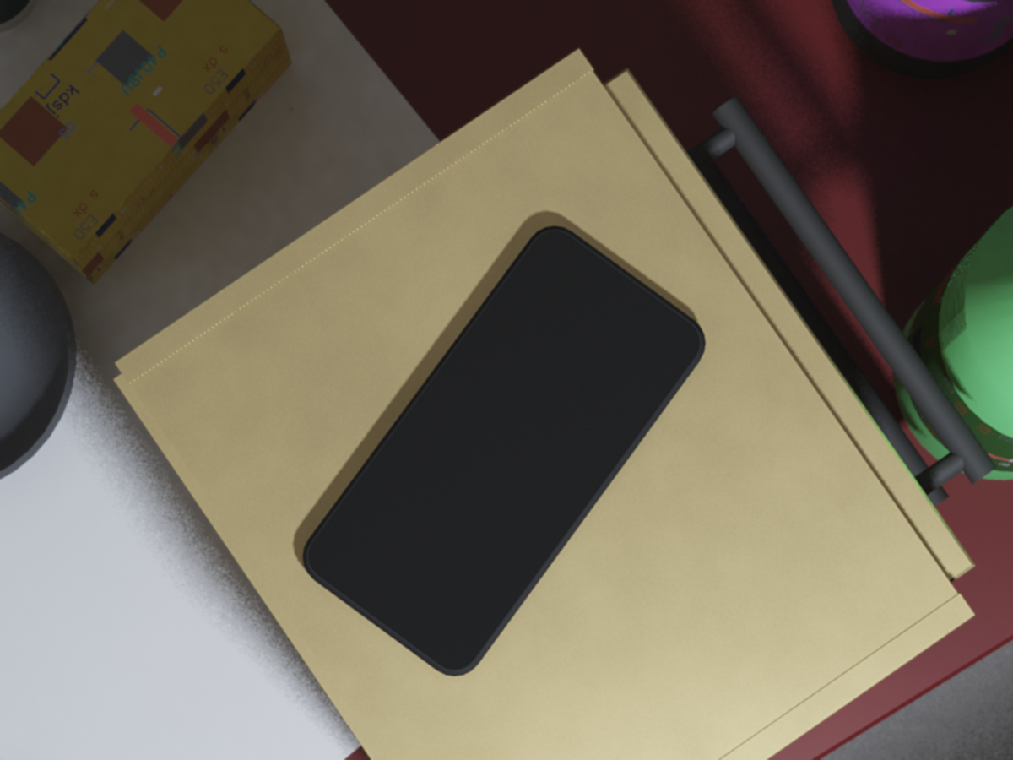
Relative to the camera, the phone seen at (504, 451) sits at a depth of 4.0 feet.
Measured from the camera, the spot at pixel (782, 719) is 4.0 feet away.
Between the spot at pixel (338, 627) and the phone seen at (504, 451), the distance is 0.3 feet.
When the spot at pixel (932, 692) and the spot at pixel (314, 632) are compared by distance to the camera, the closer is the spot at pixel (314, 632).
The camera is separated from the spot at pixel (338, 627) by 4.0 feet.
The direct distance between the spot at pixel (39, 537) and the spot at pixel (782, 719) works out to 1.4 feet.
